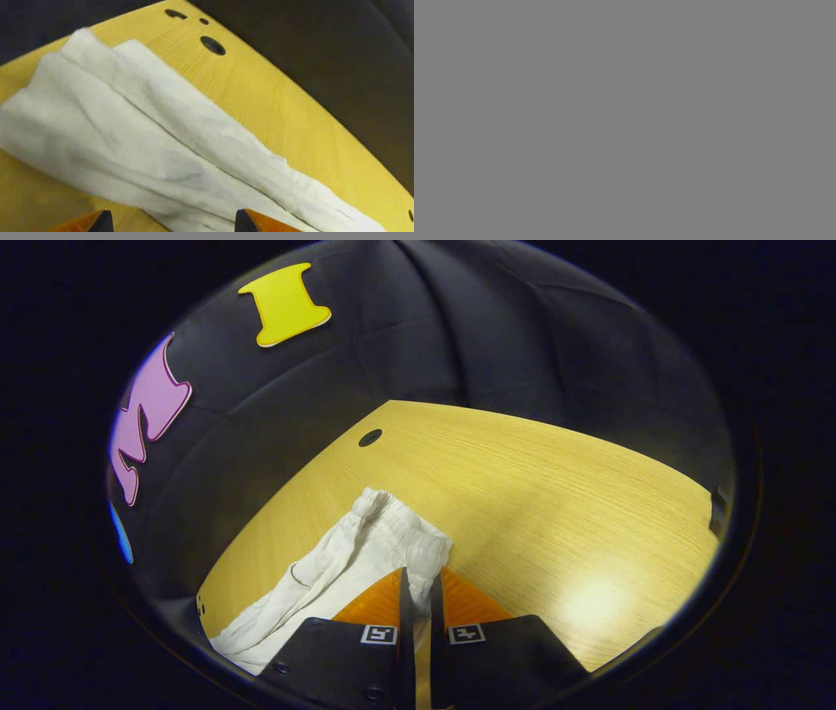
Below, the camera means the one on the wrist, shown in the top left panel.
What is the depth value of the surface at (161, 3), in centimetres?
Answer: about 46 cm
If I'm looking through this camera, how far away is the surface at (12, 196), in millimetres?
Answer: about 121 mm
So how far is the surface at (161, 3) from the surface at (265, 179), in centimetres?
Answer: about 41 cm
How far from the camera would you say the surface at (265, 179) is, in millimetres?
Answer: about 271 mm
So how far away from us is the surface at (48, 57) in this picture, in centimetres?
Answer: about 19 cm
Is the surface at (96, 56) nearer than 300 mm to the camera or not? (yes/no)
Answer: yes
